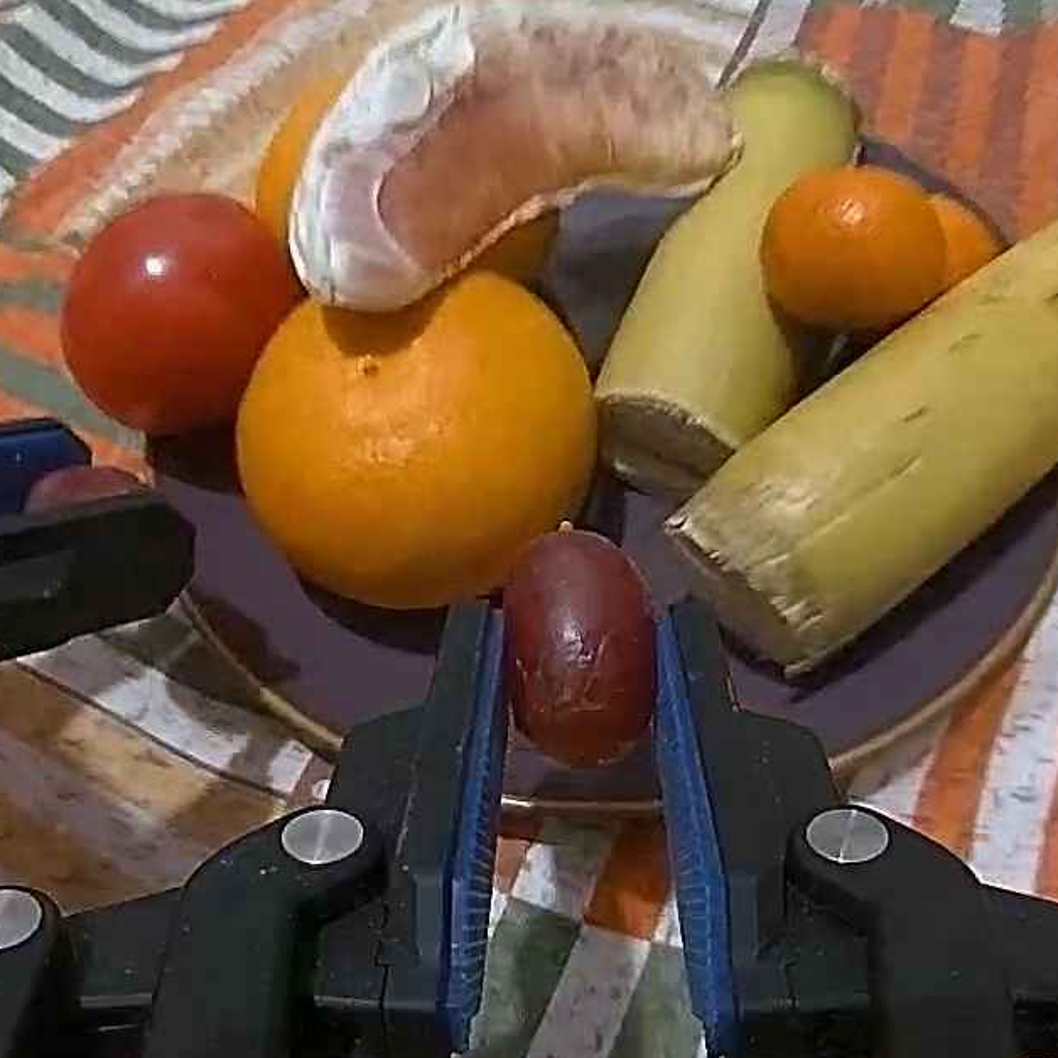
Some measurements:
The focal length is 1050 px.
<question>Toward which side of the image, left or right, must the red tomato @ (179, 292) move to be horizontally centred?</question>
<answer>right</answer>
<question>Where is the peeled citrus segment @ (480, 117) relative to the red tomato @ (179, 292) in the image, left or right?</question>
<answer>right</answer>
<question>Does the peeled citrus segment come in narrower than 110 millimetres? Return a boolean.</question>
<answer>true</answer>
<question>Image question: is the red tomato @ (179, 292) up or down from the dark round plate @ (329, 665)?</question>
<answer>up</answer>
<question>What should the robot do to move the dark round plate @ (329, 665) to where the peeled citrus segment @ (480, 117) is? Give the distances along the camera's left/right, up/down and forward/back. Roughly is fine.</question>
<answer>right: 26 millimetres, then up: 97 millimetres, then forward: 6 millimetres</answer>
